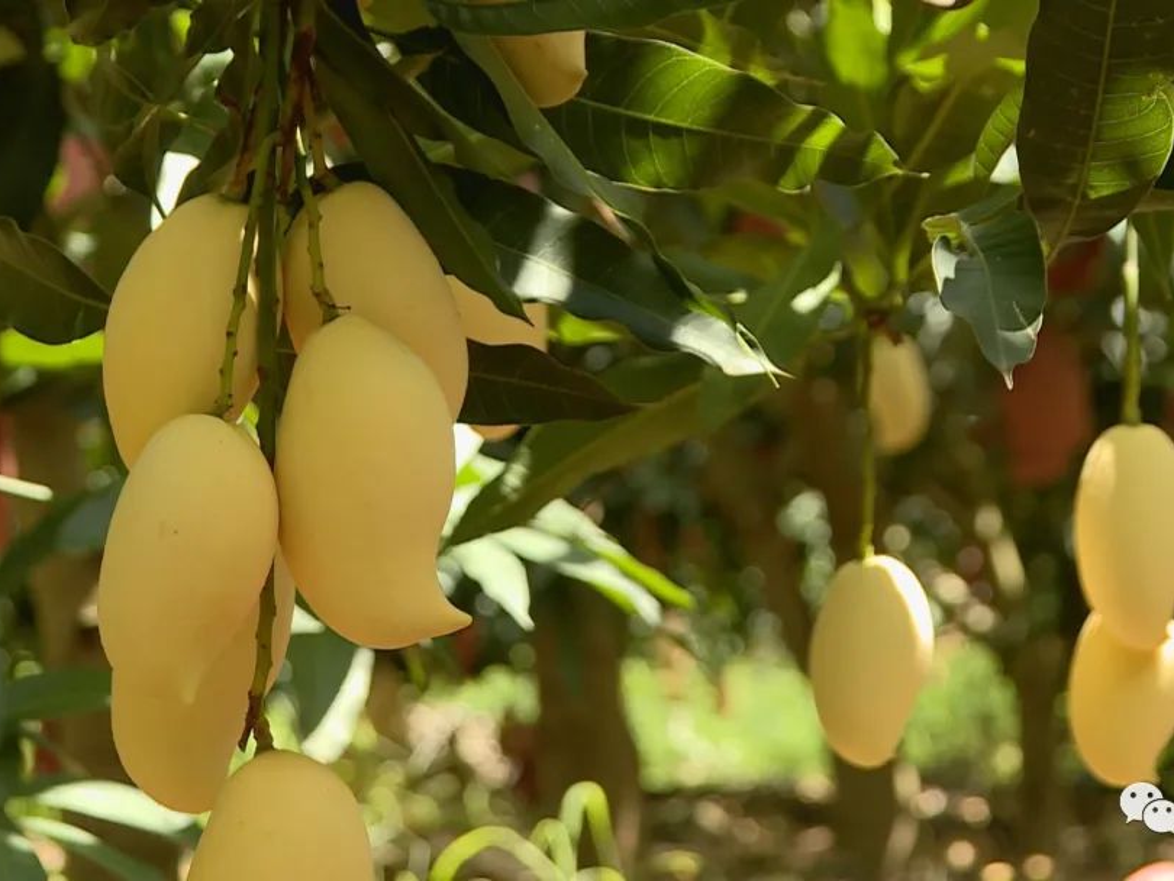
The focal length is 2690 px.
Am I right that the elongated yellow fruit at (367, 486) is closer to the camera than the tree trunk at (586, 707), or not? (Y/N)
Y
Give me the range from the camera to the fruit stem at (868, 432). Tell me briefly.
Approximately 4.7 ft.
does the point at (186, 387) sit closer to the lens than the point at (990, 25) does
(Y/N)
Y
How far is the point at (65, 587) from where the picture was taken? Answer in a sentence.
Its depth is about 6.8 ft.
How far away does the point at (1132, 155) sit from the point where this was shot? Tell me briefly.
Somewhere near 3.7 ft.
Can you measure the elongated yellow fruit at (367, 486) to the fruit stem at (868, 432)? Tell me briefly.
~1.8 ft
